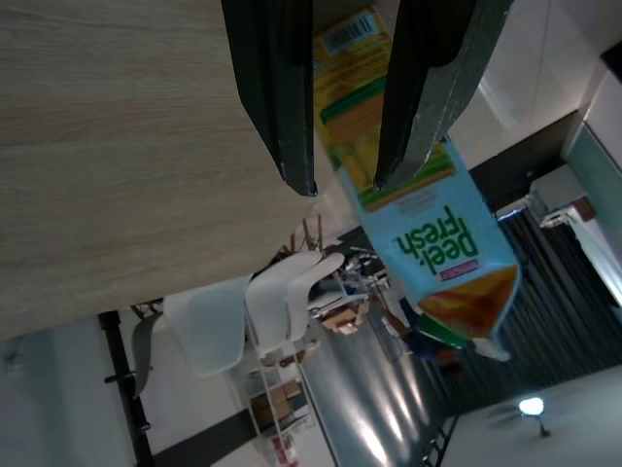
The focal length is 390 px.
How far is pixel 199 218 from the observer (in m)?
0.45

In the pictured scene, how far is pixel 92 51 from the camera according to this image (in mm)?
217

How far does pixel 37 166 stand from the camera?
0.916ft

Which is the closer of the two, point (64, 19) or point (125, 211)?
point (64, 19)

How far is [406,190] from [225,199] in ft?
0.88

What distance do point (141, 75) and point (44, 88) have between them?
55 millimetres

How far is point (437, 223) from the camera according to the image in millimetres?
206

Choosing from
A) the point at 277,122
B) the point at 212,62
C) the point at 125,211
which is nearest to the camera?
the point at 277,122

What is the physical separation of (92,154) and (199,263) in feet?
1.02

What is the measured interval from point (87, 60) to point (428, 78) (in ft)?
0.75

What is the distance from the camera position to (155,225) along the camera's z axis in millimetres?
425

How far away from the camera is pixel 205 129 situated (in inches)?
12.38

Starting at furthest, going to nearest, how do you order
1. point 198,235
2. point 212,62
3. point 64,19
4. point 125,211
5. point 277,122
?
point 198,235, point 125,211, point 212,62, point 64,19, point 277,122

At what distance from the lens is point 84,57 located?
0.717ft

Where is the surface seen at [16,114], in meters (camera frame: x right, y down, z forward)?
(-0.181, -0.077, 0.235)

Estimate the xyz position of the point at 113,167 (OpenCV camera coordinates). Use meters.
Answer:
(-0.161, -0.059, 0.312)

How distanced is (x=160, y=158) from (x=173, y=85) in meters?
0.08

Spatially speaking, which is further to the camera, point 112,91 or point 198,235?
point 198,235

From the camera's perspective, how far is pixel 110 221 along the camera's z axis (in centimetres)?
38.3

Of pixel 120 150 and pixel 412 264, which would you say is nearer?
pixel 412 264

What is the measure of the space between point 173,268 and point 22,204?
0.849 feet

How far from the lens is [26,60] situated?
20.8 cm

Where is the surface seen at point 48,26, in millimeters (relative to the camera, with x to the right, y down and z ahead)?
(-136, -110, 197)
